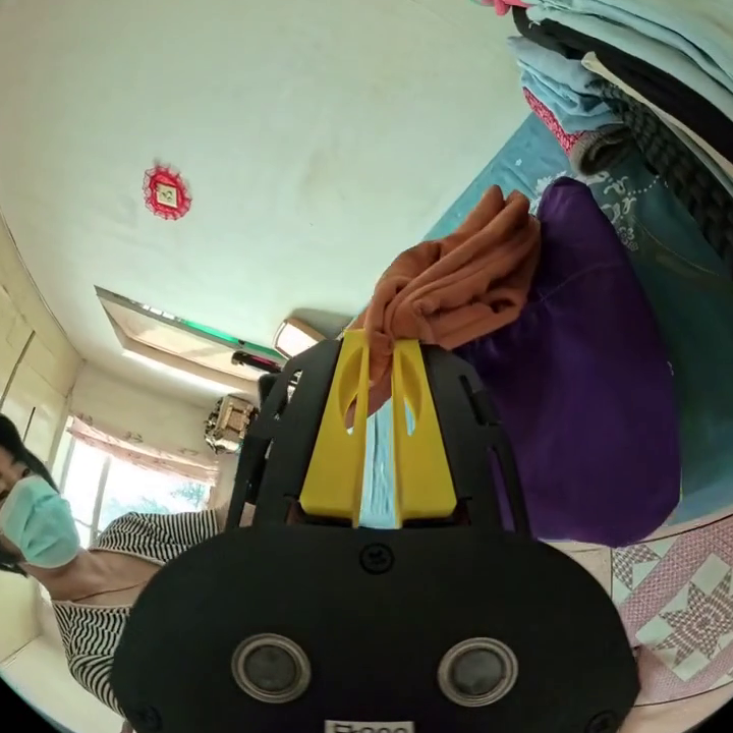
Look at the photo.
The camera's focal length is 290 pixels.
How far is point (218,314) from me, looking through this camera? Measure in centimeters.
Close to 180.9 centimeters.
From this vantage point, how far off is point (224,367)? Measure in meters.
The depth is 2.638 meters.
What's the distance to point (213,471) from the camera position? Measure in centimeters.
Approximately 330.8 centimeters.
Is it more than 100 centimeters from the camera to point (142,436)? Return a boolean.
True
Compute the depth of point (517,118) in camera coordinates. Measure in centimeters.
Roughly 71.2 centimeters from the viewpoint.
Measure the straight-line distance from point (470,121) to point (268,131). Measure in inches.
Estimated: 30.5 inches.
